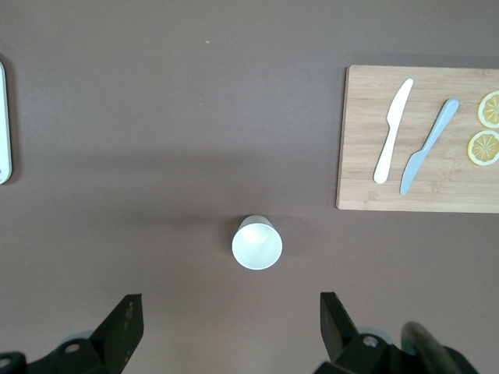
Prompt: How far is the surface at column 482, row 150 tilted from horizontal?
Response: about 1 deg

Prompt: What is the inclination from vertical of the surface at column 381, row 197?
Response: about 89 deg

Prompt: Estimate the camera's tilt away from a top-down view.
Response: about 10 deg

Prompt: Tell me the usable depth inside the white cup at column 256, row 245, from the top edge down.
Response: about 6.5 cm

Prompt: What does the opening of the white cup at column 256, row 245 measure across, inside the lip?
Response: about 6.9 cm

